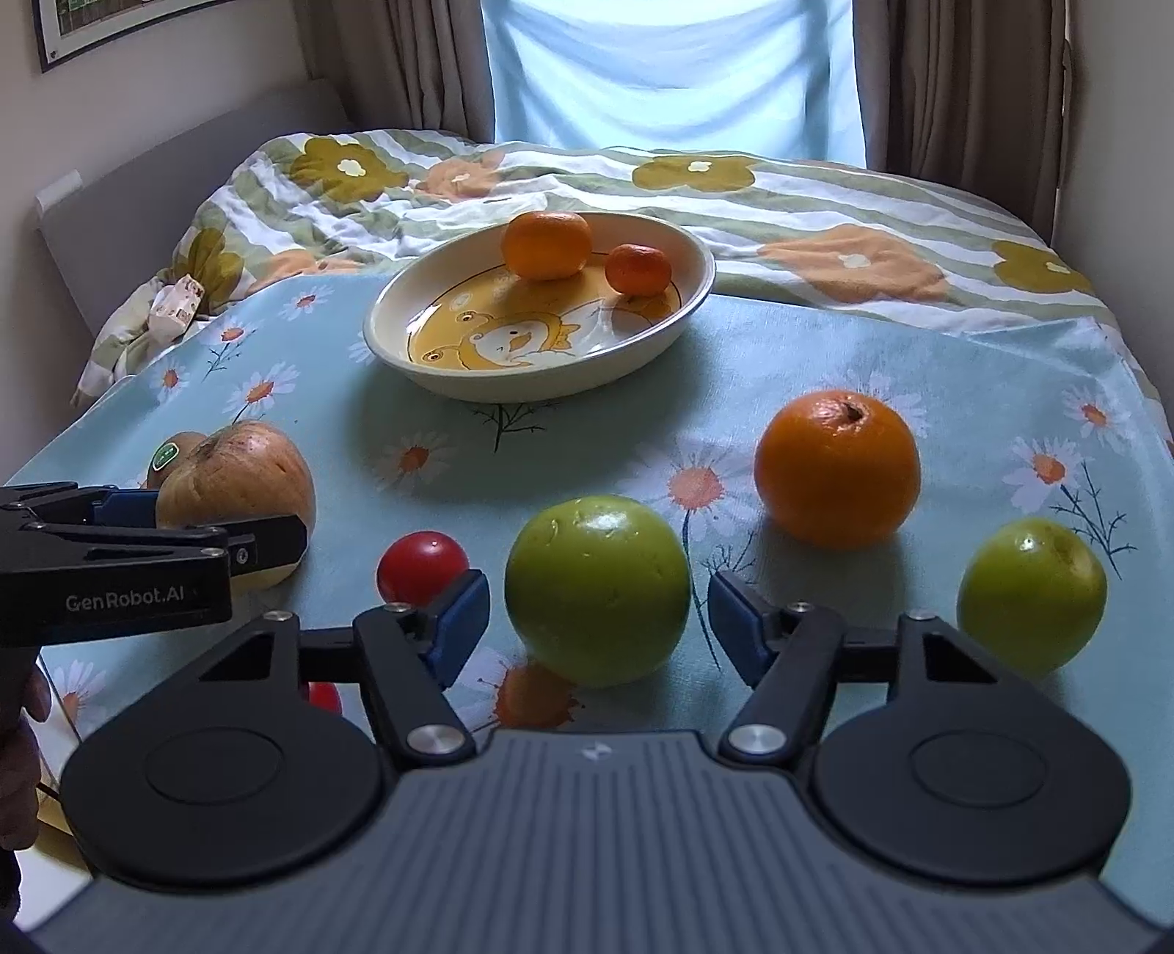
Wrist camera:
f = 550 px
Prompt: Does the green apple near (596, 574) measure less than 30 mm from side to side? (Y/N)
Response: N

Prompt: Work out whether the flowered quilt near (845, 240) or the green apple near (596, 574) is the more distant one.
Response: The flowered quilt is further away.

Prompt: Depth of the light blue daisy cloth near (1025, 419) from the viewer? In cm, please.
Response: Estimated at 21.7 cm.

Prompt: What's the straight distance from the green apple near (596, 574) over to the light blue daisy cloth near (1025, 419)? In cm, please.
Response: Approximately 24.6 cm.

